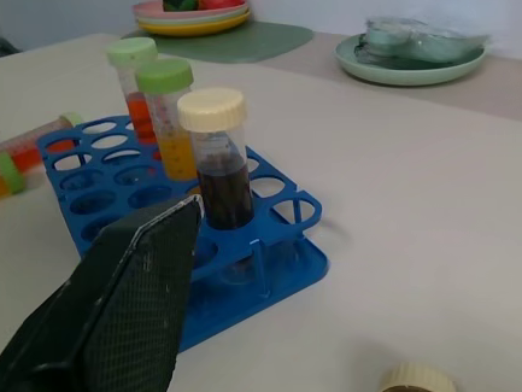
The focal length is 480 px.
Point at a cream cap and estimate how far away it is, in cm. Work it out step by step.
Location: (212, 109)
Edge pixels: (179, 113), (245, 106)
Apparent size = √((245 − 179)² + (113 − 106)²) = 66 px
Actual size ≈ 3.2 cm
Distance from the camera = focal length × actual size / apparent size = 480 × 3.2 / 66 = 23.3 cm
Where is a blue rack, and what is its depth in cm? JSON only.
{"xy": [105, 175], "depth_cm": 31.7}
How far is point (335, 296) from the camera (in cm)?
28.1
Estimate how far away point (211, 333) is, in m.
0.257
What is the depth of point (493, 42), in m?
0.635
